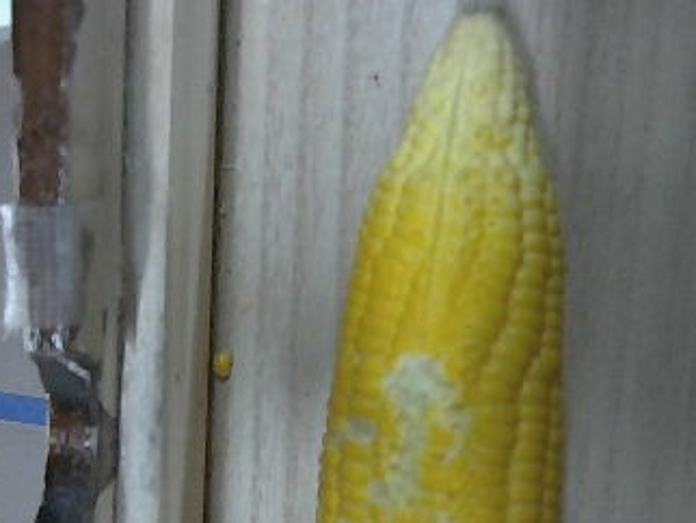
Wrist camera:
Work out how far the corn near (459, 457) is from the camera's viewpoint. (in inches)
7.1 inches.
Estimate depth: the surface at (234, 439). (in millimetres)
226 millimetres.
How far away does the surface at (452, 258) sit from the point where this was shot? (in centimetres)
18.2 centimetres.
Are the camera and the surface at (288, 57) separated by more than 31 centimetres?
No.
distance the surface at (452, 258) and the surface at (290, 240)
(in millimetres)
48 millimetres.
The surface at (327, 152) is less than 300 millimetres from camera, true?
Yes.
